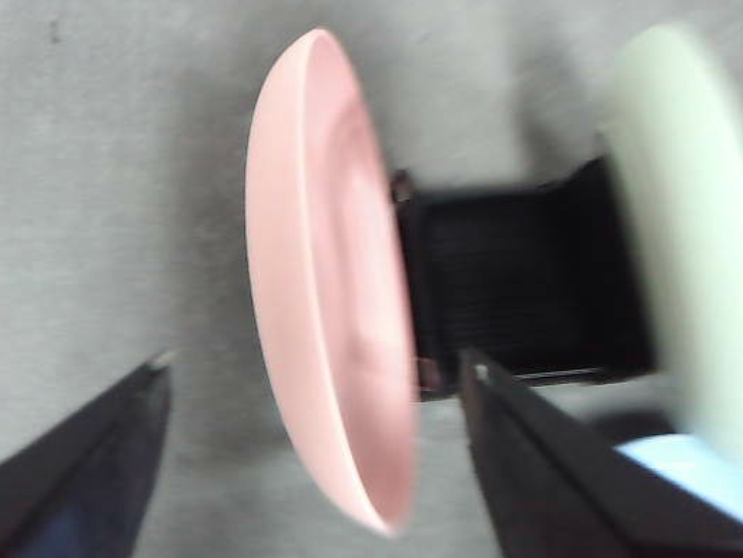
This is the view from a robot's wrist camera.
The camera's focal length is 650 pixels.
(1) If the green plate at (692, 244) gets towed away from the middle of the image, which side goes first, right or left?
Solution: right
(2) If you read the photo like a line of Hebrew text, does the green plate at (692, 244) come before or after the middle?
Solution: before
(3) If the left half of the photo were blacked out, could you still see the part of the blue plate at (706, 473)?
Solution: yes
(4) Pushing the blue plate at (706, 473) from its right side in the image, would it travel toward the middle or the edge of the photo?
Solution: the middle
